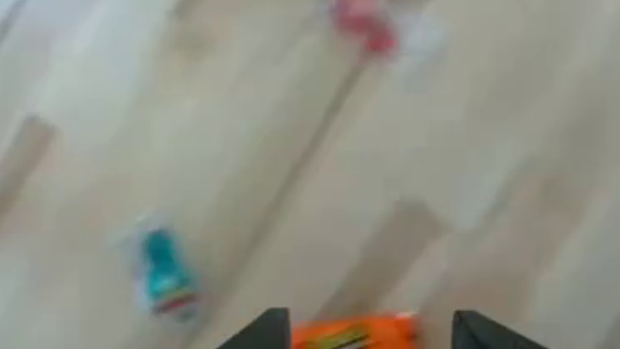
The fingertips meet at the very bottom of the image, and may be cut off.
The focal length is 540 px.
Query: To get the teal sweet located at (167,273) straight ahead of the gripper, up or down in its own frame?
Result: Down.
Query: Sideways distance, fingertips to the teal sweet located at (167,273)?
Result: Left by 100mm.
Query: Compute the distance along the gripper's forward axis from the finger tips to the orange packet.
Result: 150mm.
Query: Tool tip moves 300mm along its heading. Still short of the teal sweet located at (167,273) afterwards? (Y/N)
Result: N.
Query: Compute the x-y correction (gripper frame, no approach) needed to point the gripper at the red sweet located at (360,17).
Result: Right by 10mm, then up by 69mm.
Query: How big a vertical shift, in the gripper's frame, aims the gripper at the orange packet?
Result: Down by 95mm.
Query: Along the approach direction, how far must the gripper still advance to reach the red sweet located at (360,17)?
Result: 235mm.
